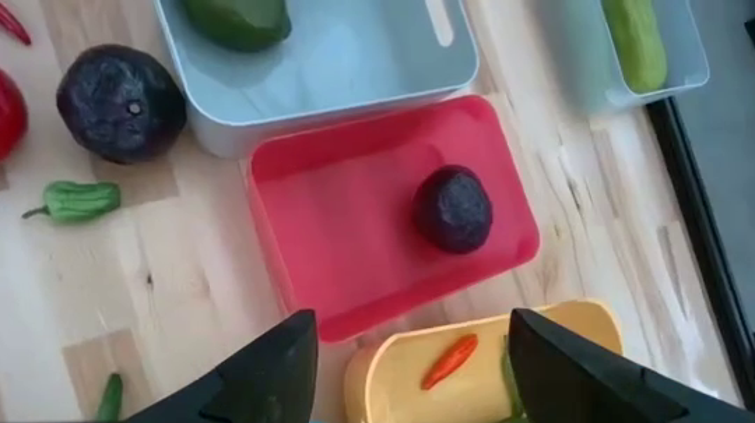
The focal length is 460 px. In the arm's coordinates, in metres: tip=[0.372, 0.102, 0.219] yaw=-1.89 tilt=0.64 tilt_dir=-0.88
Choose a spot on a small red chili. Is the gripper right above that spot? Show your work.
Small red chili: at (452, 359)
Where the gripper would land: (270, 332)
Error right in the image ≈ 0.138 m
Error up in the image ≈ -0.021 m
Image right, in the arm's axes = (cos(yaw), sin(yaw)) = (cos(-1.89), sin(-1.89)) = (-0.314, -0.949)
Image up, in the arm's axes = (-sin(yaw), cos(yaw)) = (0.949, -0.314)
Move = error right × image right + error up × image up = 0.138 × (-0.314, -0.949) + (-0.021) × (0.949, -0.314) = (-0.063, -0.124) m
Goal = tip + move = (0.372, 0.102) + (-0.063, -0.124) = (0.309, -0.022) m
Length of the move = √((-0.063)² + (-0.124)²) = 0.139 m
Lined up (within 0.02 m)? 0.139 ≥ 0.02, so no
